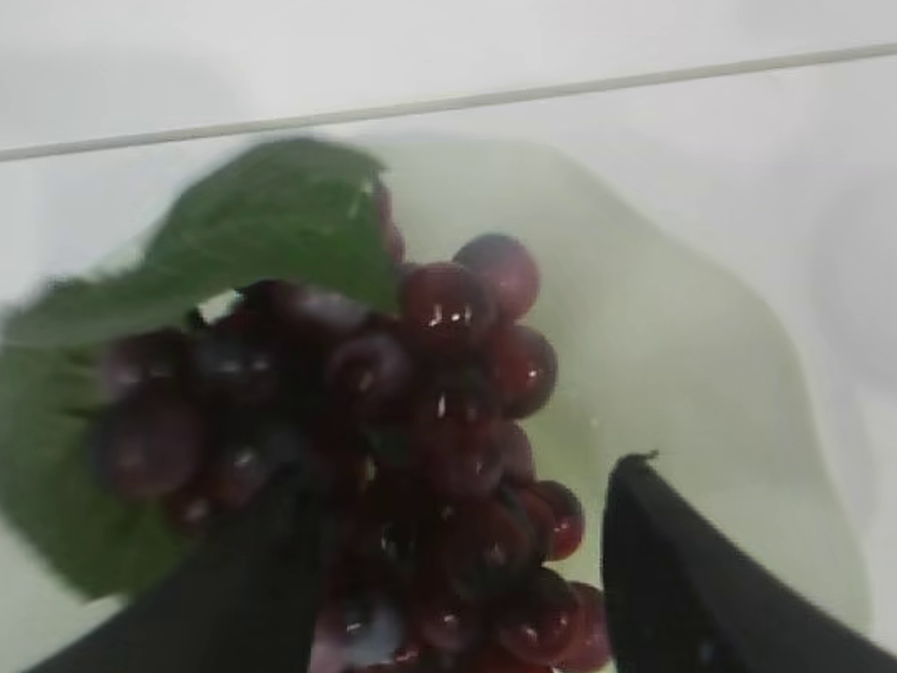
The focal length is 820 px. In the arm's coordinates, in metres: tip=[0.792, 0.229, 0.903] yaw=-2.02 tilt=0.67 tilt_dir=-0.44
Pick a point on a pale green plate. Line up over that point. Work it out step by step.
Pale green plate: at (713, 363)
Where the gripper would land: (460, 536)
Gap right in the image: about 0.080 m
Gap up in the image: about 0.054 m
Image right, in the arm's axes = (cos(yaw), sin(yaw)) = (cos(-2.02), sin(-2.02)) = (-0.434, -0.901)
Image up, in the arm's axes = (-sin(yaw), cos(yaw)) = (0.901, -0.434)
Move = gap right * image right + gap up * image up = 0.080 * (-0.434, -0.901) + 0.054 * (0.901, -0.434) = (0.014, -0.096) m
New position = tip + move = (0.792, 0.229) + (0.014, -0.096) = (0.806, 0.133) m
Length of the move = sqrt(0.014^2 + (-0.096)^2) = 0.097 m
Lined up before moving (within 0.02 m)? 0.097 >= 0.02, so no
